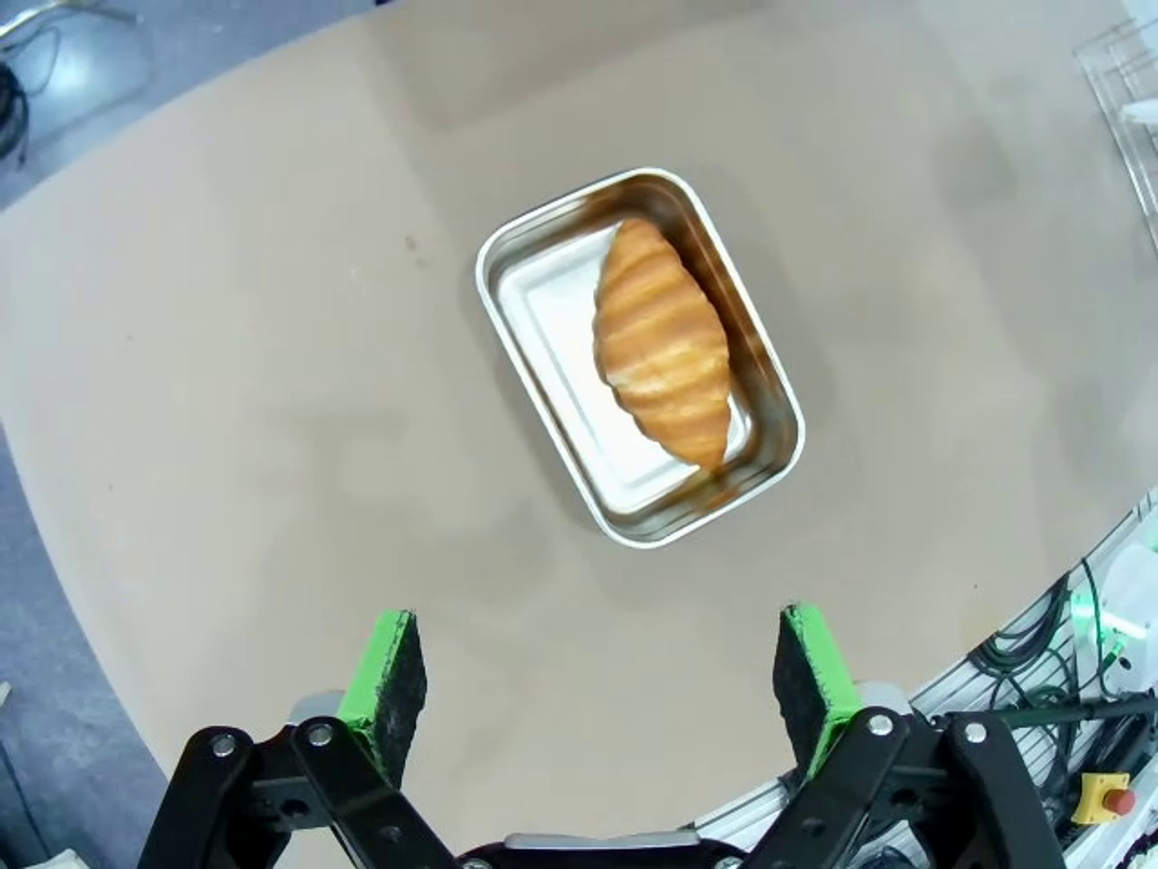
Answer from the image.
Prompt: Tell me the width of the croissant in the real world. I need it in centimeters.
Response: It's about 7.1 centimetres across.

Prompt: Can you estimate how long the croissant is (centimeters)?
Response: Approximately 11.7 centimetres.

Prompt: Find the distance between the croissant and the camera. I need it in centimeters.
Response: Looks like 34.2 centimetres.

